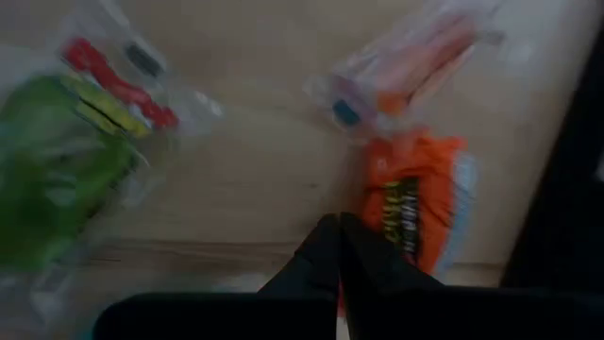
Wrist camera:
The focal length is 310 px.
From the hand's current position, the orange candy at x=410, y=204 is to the right.
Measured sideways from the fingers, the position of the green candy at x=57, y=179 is 6.7 cm left.
